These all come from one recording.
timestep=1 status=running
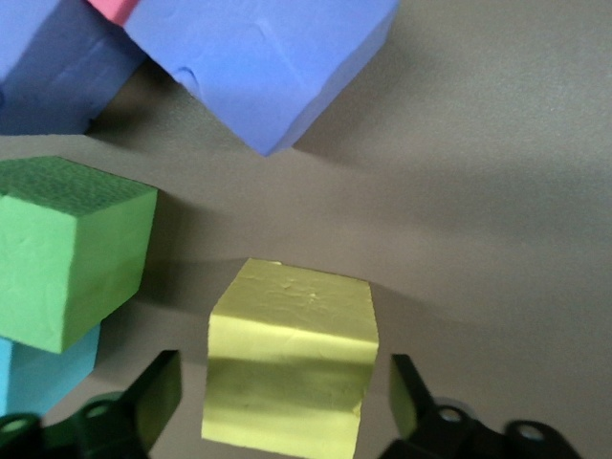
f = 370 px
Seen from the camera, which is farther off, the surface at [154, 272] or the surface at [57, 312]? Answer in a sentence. That's the surface at [154, 272].
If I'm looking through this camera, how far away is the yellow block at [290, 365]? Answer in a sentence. It's roughly 13.7 cm from the lens.
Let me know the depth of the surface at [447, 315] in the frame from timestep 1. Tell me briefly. Maybe 18.9 cm.
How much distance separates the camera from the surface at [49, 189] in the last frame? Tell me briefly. Looks like 14.7 cm.
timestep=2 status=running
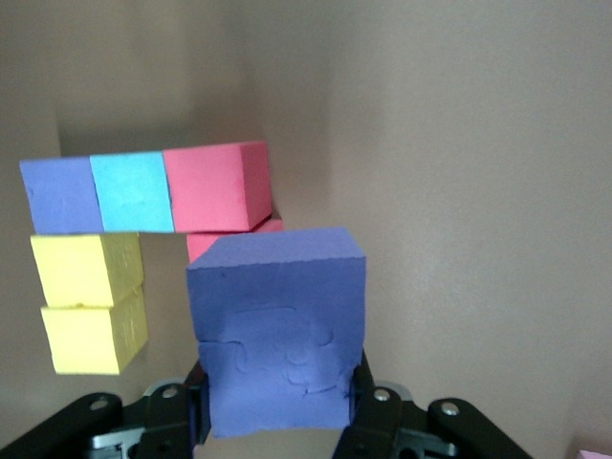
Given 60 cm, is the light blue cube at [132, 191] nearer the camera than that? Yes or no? Yes
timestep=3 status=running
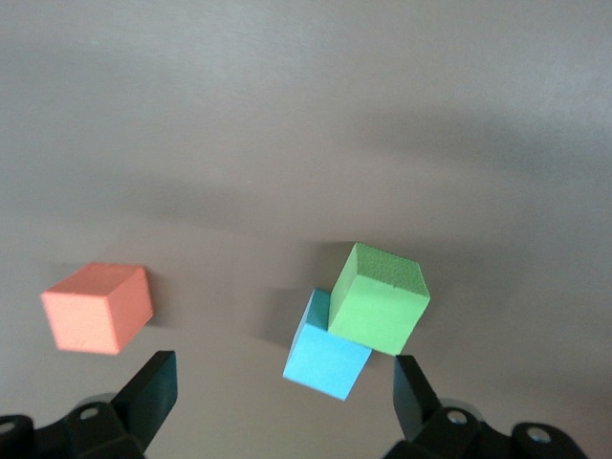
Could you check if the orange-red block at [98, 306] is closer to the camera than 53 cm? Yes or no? Yes
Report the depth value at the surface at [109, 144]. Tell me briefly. Roughly 32.2 cm.
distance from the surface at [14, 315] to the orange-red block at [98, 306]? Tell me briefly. Somewhere around 17.8 cm.
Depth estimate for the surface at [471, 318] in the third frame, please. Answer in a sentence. Its depth is about 34.6 cm.
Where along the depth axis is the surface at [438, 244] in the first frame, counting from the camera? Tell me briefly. Roughly 17.9 cm from the viewpoint.
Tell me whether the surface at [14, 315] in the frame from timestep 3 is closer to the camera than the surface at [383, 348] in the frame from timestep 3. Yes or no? No
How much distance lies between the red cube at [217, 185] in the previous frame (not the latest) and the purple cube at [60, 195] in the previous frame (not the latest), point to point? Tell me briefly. Just about 13.0 cm.
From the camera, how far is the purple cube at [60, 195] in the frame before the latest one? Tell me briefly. 28.4 cm from the camera.
